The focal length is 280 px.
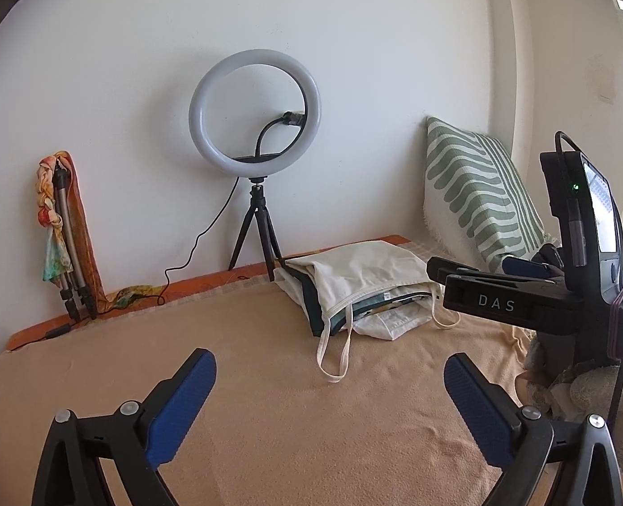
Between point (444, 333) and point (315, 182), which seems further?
point (315, 182)

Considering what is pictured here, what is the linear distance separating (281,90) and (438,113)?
59.1 cm

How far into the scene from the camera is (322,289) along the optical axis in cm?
41.0

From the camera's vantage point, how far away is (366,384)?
1.067 feet

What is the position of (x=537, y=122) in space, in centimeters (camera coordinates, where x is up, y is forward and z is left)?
(76.0, 100.6, -123.0)

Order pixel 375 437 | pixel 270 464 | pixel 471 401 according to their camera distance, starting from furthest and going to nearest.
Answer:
pixel 375 437
pixel 270 464
pixel 471 401

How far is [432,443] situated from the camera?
234 mm

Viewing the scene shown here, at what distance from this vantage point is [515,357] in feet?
1.097

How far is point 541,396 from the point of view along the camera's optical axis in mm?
116

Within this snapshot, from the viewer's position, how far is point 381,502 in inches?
6.91

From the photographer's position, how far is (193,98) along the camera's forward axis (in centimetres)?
39.0

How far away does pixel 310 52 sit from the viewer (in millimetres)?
525

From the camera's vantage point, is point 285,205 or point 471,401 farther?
point 285,205

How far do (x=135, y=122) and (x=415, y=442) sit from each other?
67.6 centimetres

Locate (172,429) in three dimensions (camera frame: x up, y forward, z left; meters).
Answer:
(-0.057, 0.068, 0.047)

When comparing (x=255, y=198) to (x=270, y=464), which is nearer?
(x=270, y=464)

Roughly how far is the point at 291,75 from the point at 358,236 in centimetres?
50.8

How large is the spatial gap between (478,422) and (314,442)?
23.9 cm

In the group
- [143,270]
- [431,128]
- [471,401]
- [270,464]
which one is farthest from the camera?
[431,128]

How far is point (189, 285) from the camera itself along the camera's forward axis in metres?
0.565

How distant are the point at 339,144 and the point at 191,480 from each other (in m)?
0.724

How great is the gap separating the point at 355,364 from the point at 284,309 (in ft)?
0.558

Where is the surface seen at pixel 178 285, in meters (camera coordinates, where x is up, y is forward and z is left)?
(-0.069, 0.558, 0.298)
